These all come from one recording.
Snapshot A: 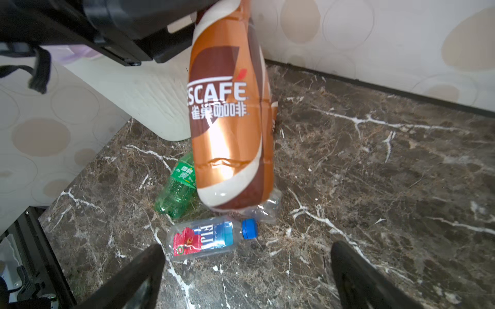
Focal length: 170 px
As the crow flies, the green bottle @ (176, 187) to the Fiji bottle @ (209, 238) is twelve centimetres.
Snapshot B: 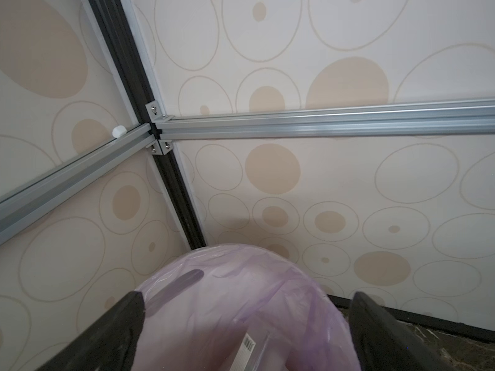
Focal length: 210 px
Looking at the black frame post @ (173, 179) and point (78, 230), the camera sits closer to point (78, 230).
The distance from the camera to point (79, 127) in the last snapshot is twenty-nine centimetres.
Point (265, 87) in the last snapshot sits thirty-one centimetres from the camera.
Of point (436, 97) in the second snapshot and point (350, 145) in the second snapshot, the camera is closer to point (436, 97) in the second snapshot.
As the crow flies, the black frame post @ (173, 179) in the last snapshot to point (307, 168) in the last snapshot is twenty-eight centimetres.
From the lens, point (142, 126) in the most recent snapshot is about thirty-six centimetres away.
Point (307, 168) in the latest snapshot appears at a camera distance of thirty-seven centimetres.
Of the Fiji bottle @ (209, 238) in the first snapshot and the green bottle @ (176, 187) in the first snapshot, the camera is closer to the Fiji bottle.
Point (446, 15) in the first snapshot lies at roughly twenty-nine centimetres from the camera.
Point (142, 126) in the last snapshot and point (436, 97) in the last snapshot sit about forty-three centimetres from each other.
